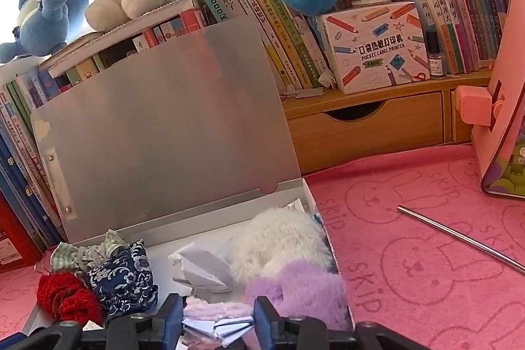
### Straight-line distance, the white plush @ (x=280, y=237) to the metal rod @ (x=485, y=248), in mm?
183 mm.

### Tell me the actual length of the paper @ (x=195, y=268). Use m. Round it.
0.06 m.

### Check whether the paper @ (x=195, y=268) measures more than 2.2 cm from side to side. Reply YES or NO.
YES.

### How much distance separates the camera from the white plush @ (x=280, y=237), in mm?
245 mm.

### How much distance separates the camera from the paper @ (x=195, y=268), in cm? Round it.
26 cm.

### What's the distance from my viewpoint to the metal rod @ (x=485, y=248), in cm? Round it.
20 cm.

